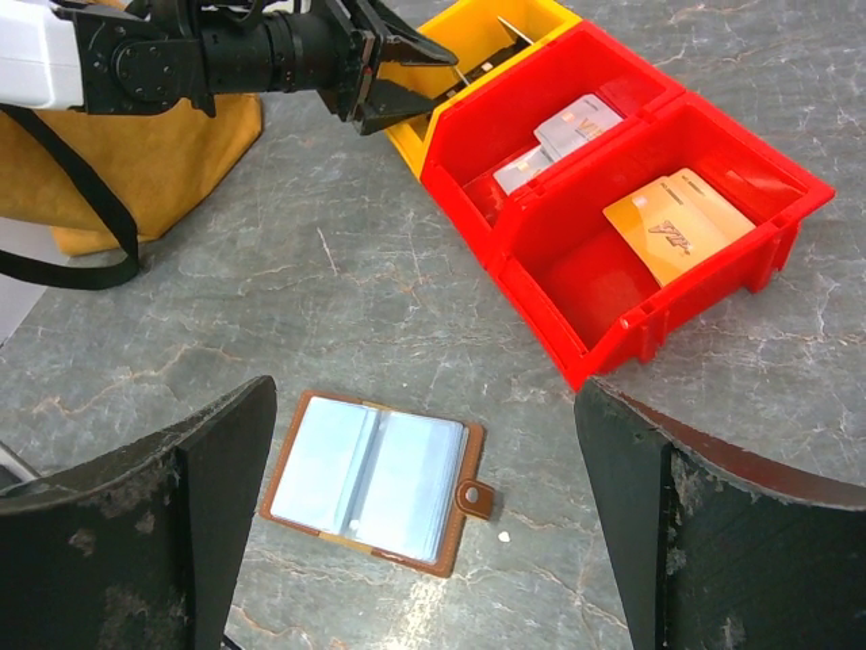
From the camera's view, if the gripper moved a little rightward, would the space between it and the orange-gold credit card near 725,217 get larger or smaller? smaller
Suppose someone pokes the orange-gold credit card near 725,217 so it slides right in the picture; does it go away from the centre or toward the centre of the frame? away from the centre
